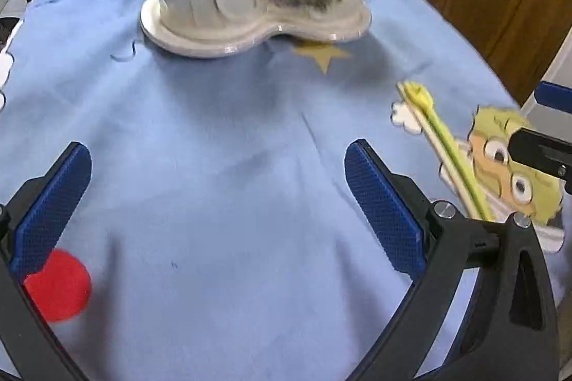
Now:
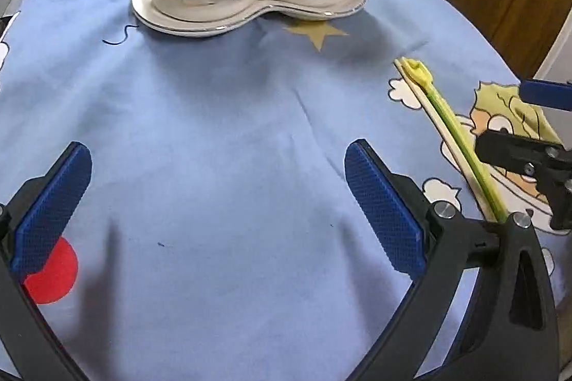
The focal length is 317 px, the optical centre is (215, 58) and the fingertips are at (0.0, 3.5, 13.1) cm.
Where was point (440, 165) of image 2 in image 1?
[437, 187]
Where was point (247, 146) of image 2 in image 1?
[253, 167]
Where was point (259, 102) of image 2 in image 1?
[266, 124]
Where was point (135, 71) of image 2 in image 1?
[143, 89]
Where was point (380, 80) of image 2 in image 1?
[383, 102]
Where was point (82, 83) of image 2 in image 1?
[90, 101]
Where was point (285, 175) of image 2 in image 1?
[290, 196]
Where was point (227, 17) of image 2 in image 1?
[236, 37]
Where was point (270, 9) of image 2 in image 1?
[279, 31]
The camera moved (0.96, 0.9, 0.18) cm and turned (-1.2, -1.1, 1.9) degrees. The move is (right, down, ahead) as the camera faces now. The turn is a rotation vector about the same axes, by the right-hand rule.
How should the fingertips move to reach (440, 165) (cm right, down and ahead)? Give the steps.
In image 1: (437, 187)
Lens distortion: too large to triangulate
Depth by eye ≈ 14.0 cm
Right of the camera ≈ 12.9 cm
Down from the camera ≈ 6.1 cm
Offset = (right, down, depth) − fingertips = (12.9, 6.1, 14.0) − (0.0, 3.5, 13.1) = (12.9, 2.6, 0.9) cm
Between the fingers? no
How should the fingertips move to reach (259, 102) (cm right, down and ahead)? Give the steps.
In image 1: (266, 124)
Lens distortion: too large to triangulate
Depth by eye ≈ 18.0 cm
Right of the camera = (x − centre x) × depth ÷ focal length = (259 − 215) × 18.0 ÷ 317 = 2.5 cm
Down from the camera = (y − centre y) × depth ÷ focal length = (102 − 58) × 18.0 ÷ 317 = 2.5 cm
Offset = (right, down, depth) − fingertips = (2.5, 2.5, 18.0) − (0.0, 3.5, 13.1) = (2.5, -1.0, 4.9) cm
Between the fingers? no
